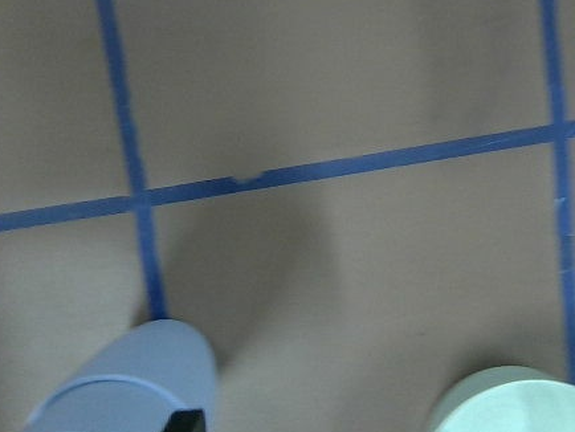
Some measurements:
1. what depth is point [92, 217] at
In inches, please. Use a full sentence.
From where the picture was taken, point [92, 217] is about 14.4 inches away.
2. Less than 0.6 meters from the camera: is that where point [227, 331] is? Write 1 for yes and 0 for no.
1
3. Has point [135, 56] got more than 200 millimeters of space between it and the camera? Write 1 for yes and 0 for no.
1
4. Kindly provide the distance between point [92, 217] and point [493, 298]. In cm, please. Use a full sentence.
In the real scene, point [92, 217] and point [493, 298] are separated by 24.2 centimeters, point to point.
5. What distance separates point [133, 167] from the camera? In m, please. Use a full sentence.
From where the picture was taken, point [133, 167] is about 0.358 meters away.
